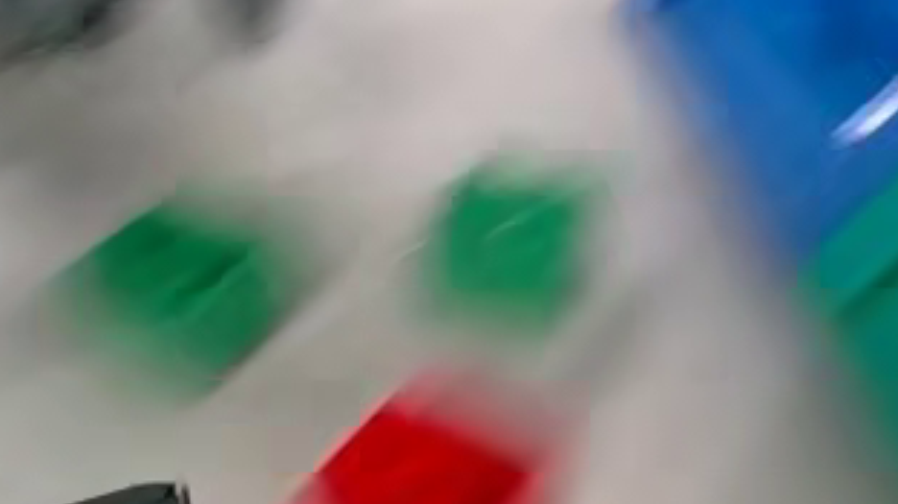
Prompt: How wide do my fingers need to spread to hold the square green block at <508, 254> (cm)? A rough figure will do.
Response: Approximately 3 centimetres

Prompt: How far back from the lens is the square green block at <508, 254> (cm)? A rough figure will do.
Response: Approximately 25 centimetres

